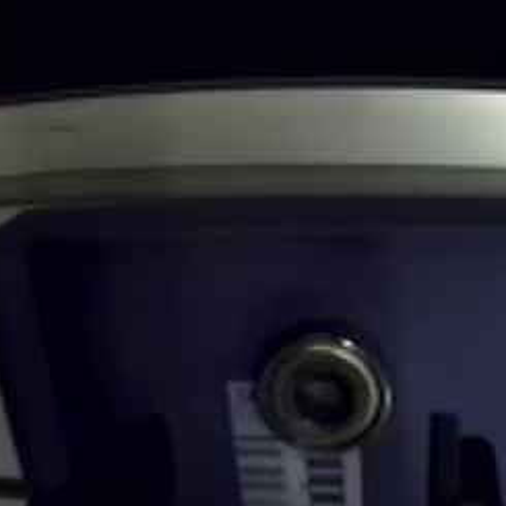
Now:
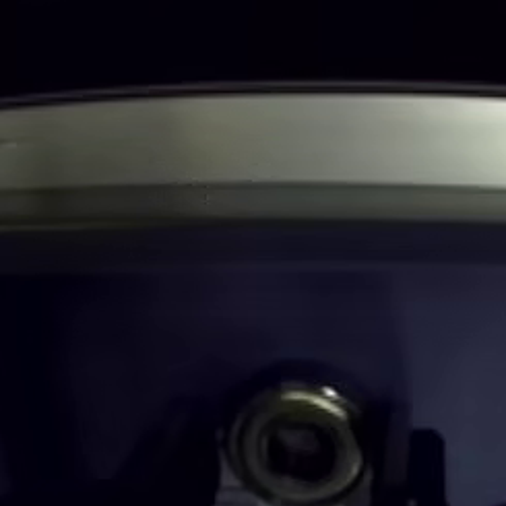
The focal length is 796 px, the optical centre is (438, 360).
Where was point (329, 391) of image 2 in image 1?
[347, 342]
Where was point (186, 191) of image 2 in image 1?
[222, 172]
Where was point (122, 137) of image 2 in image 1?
[166, 125]
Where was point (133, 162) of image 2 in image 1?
[175, 146]
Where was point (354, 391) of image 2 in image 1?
[368, 343]
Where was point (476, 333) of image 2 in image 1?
[475, 294]
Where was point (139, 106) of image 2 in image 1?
[181, 98]
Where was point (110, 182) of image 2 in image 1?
[154, 164]
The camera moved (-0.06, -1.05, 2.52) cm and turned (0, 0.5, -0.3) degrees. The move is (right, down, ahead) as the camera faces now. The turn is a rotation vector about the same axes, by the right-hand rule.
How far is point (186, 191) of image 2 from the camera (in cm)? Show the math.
In image 1: (222, 172)
Lens distortion: too large to triangulate
Depth: about 16.9 cm
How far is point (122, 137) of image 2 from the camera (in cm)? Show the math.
In image 1: (166, 125)
Lens distortion: too large to triangulate
Depth: about 16.0 cm
